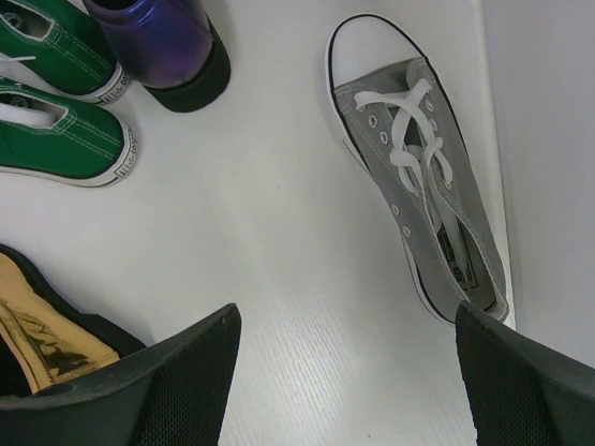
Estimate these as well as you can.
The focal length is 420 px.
- the grey sneaker seen at <389, 101> left or right of hand: Right
- the purple shoe seen at <165, 42> offset from gripper (L/R): Left 12.3 cm
- TCP to the grey sneaker seen at <389, 101> along tool axis: 17.8 cm
- the purple shoe seen at <165, 42> distance from viewpoint: 28.3 cm
